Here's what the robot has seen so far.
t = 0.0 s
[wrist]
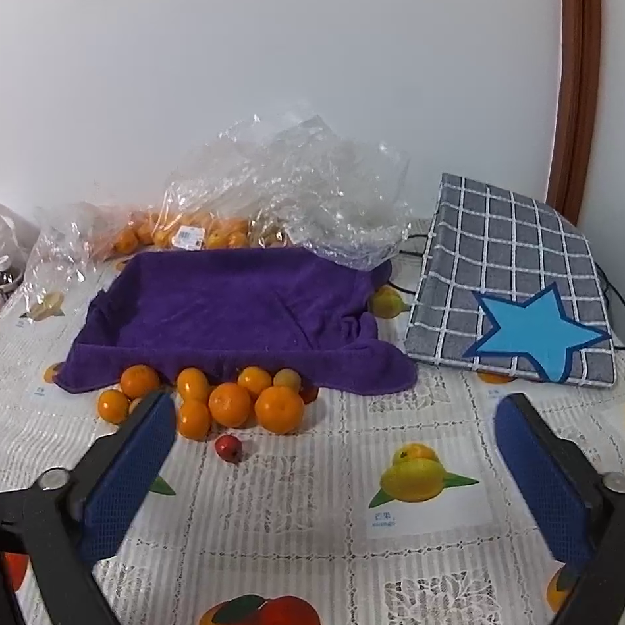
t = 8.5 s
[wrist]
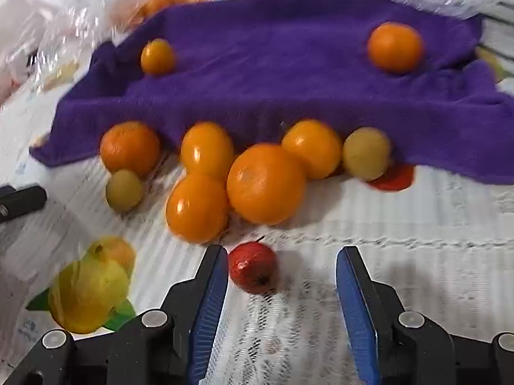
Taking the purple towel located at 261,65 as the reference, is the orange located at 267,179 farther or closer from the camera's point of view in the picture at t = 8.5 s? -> closer
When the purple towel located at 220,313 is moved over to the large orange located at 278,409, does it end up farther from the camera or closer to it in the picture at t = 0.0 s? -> closer
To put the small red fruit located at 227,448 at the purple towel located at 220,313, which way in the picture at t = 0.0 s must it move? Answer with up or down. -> up
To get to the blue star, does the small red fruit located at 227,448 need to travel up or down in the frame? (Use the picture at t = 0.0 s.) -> up
